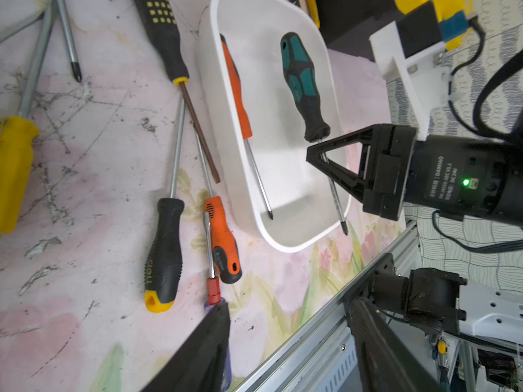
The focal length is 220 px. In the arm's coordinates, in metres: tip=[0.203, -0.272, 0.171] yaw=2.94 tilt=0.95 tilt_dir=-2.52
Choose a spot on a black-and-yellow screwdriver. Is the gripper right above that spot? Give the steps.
Black-and-yellow screwdriver: at (159, 22)
Going straight down, the gripper lands at: (177, 271)
Error right in the image ≈ -0.041 m
Error up in the image ≈ 0.199 m
Image right, in the arm's axes = (cos(yaw), sin(yaw)) = (cos(2.94), sin(2.94)) = (-0.980, 0.200)
Image up, in the arm's axes = (-sin(yaw), cos(yaw)) = (-0.200, -0.980)
Move = error right × image right + error up × image up = -0.041 × (-0.980, 0.200) + 0.199 × (-0.200, -0.980) = (0.000, -0.203) m
New position = tip + move = (0.203, -0.272) + (0.000, -0.203) = (0.203, -0.475) m
Length of the move = √(0.000² + (-0.203)²) = 0.203 m
Lined up (within 0.02 m)? 0.203 ≥ 0.02, so no
